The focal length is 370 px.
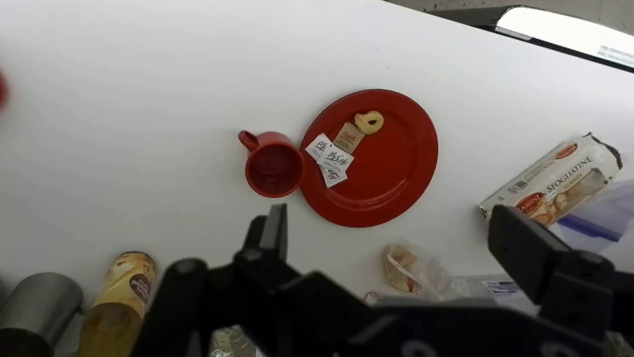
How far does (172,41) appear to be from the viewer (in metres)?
0.53

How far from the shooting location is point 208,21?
532mm

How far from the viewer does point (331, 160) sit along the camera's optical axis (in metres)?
0.63

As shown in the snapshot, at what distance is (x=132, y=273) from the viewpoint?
58.5cm

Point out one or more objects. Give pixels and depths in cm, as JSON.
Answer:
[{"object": "biscuit pack", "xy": [552, 181], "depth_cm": 66.8}, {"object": "plate", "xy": [397, 167], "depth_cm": 67.0}, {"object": "cup", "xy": [274, 170], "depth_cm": 60.5}]

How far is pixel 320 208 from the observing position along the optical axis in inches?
25.99

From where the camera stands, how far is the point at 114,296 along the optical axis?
0.54 metres

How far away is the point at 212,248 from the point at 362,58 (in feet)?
1.38

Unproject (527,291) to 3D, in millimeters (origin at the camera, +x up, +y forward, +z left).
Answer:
(-41, 134, -76)

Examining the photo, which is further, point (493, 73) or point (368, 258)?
point (368, 258)

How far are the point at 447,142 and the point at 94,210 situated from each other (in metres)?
0.62

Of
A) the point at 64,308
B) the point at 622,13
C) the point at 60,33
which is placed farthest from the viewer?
the point at 622,13

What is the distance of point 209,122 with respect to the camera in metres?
0.58

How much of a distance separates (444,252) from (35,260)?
0.75m

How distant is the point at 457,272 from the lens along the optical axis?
0.80 meters

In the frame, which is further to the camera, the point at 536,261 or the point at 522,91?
the point at 522,91

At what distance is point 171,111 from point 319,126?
23.1 centimetres

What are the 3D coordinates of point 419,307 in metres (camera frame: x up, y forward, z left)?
(-0.034, 0.098, -0.027)
